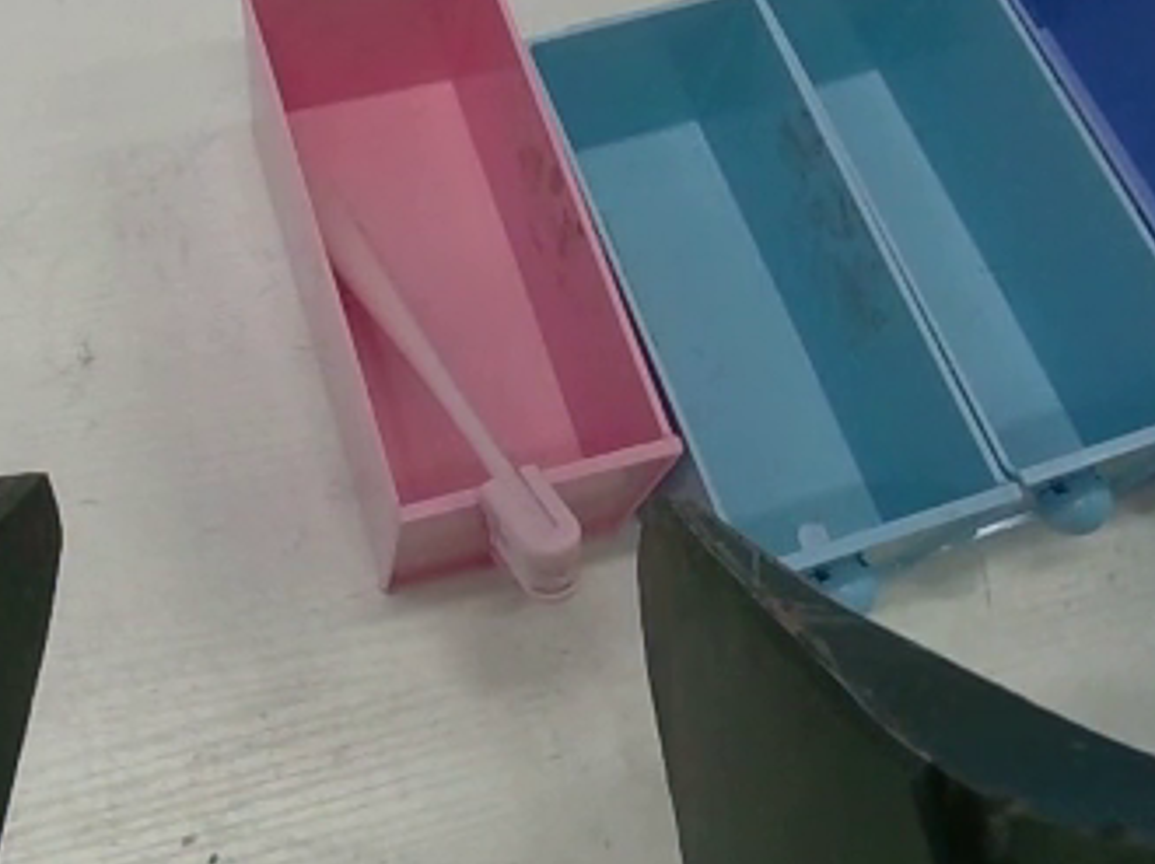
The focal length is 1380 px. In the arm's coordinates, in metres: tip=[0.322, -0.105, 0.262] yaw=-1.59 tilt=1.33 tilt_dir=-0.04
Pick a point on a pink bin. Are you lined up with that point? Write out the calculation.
Pink bin: at (400, 103)
Going straight down, the gripper lands at: (306, 819)
Gap right in the picture ≈ 0.022 m
Gap up in the picture ≈ 0.226 m
Picture right, in the arm's axes = (cos(yaw), sin(yaw)) = (cos(-1.59), sin(-1.59)) = (-0.019, -1.000)
Picture up, in the arm's axes = (-sin(yaw), cos(yaw)) = (1.000, -0.019)
Move = gap right × picture right + gap up × picture up = 0.022 × (-0.019, -1.000) + 0.226 × (1.000, -0.019) = (0.226, -0.026) m
New position = tip + move = (0.322, -0.105) + (0.226, -0.026) = (0.548, -0.131) m
Distance to move = √(0.226² + (-0.026)²) = 0.227 m
Lined up (within 0.02 m)? 0.227 ≥ 0.02, so no
